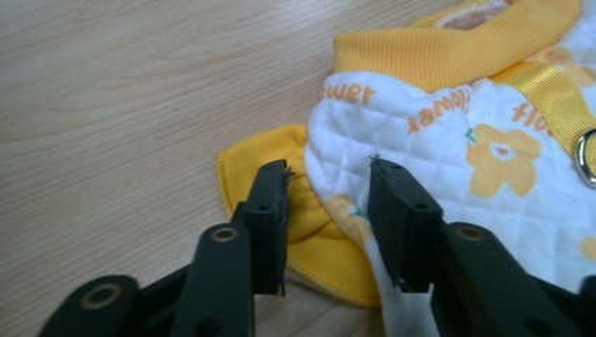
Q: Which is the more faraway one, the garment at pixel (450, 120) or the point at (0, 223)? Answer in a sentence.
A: Measured from the camera, the farther of the garment at pixel (450, 120) and the point at (0, 223) is the point at (0, 223).
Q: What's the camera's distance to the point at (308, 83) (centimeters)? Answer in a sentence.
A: Looking through the camera, the point at (308, 83) is about 13.8 centimeters away.
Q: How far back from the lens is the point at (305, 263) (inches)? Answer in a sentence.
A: The point at (305, 263) is at a depth of 3.9 inches.
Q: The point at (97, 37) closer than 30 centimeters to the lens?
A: yes
